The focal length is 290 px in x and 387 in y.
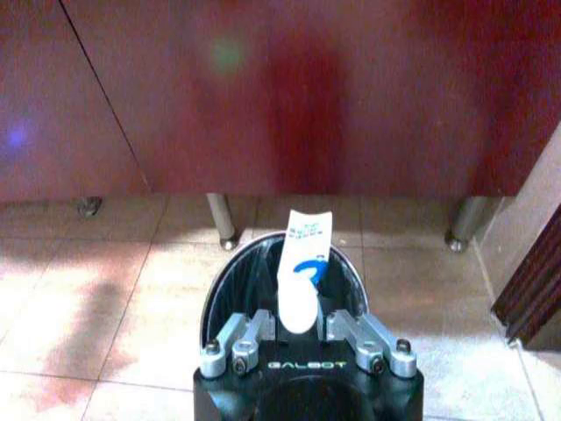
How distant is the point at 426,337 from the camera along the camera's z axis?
0.612m

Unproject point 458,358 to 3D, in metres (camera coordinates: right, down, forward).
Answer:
(0.361, 0.219, 0.582)

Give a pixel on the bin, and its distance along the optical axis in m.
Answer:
(230, 288), 0.440 m

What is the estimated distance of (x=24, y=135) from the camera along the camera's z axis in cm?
58.1

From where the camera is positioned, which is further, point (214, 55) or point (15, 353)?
point (15, 353)

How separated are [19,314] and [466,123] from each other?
42.66 inches

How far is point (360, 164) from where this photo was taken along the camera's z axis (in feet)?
1.770

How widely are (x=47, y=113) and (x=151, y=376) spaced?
45.3 cm

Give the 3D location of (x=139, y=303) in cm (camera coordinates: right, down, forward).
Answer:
(-36.7, 16.9, 73.1)

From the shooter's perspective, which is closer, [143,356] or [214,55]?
[214,55]

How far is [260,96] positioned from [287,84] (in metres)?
0.049

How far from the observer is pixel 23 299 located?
77.6 centimetres

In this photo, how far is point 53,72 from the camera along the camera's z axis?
1.603ft

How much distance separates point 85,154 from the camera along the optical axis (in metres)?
0.596

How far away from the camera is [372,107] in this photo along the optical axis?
46.8 centimetres

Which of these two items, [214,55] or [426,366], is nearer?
[214,55]

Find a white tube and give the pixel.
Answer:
(303,268)

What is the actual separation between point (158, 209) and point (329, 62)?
2.200 feet

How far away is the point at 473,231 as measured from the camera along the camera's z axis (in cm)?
66.0
